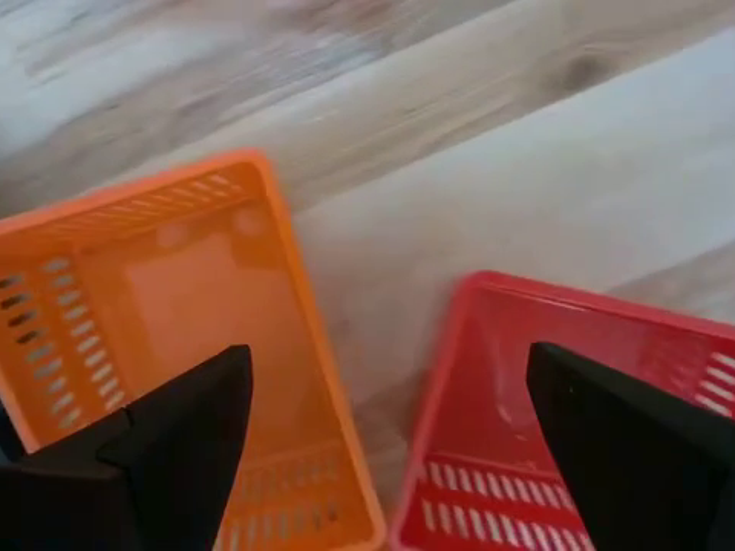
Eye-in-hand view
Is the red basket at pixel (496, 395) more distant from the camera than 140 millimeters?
Yes

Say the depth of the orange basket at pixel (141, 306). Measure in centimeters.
22.2 centimeters

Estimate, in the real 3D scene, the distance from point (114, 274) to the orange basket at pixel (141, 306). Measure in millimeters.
19 millimeters

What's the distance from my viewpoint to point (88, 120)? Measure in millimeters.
204 millimeters

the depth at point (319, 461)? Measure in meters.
0.238 meters

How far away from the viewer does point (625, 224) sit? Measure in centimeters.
23.2 centimeters

